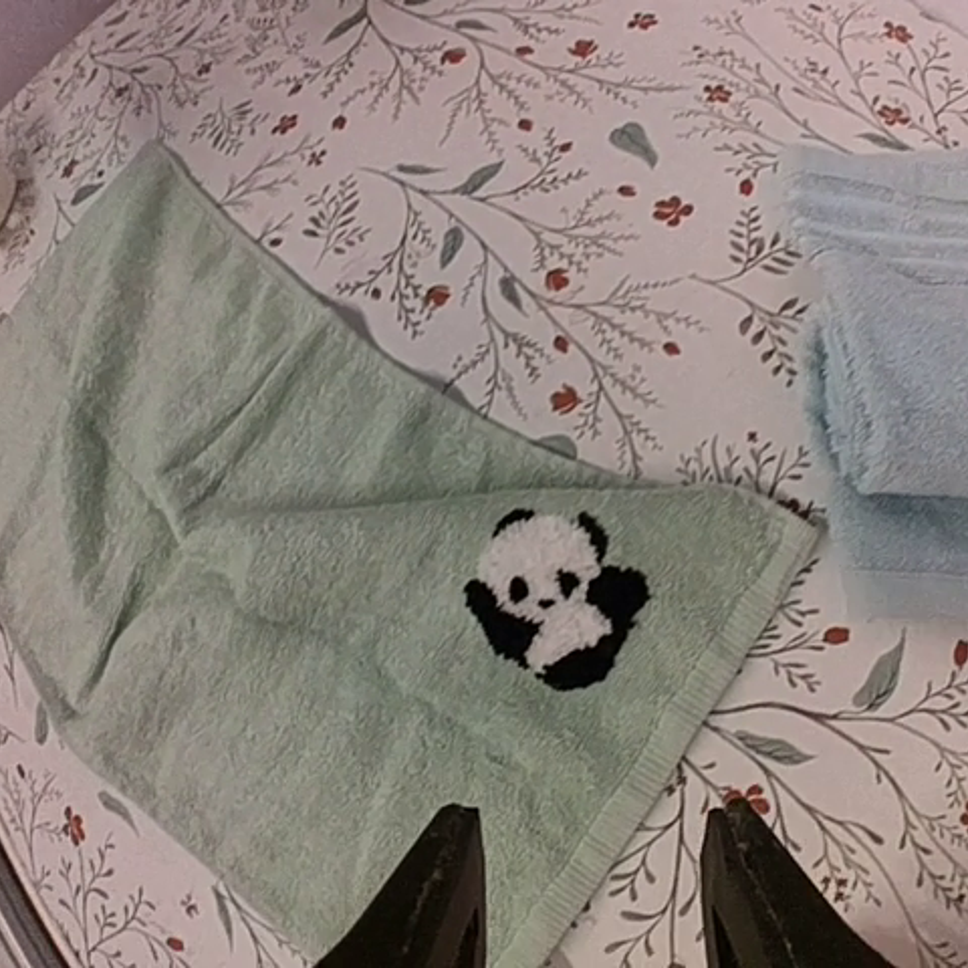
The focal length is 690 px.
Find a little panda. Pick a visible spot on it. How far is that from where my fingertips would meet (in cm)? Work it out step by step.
Where the fingertips would meet: pixel (593, 831), depth ≈ 9.3 cm
Little panda: pixel (555, 614), depth ≈ 24.6 cm
Ahead = object depth - fingertip depth = 24.6 - 9.3 = 15.3 cm
Right of the fingertips ≈ -1.2 cm
Down from the fingertips ≈ -0.4 cm
Distance = sqrt(ahead^2 + right^2 + down^2) = sqrt(15.3^2 + (-1.2)^2 + (-0.4)^2) = 15.4 cm
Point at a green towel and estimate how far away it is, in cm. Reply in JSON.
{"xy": [313, 606], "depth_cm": 25.8}
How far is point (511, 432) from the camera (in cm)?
26.7
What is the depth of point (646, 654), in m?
0.24
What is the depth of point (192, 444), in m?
0.29
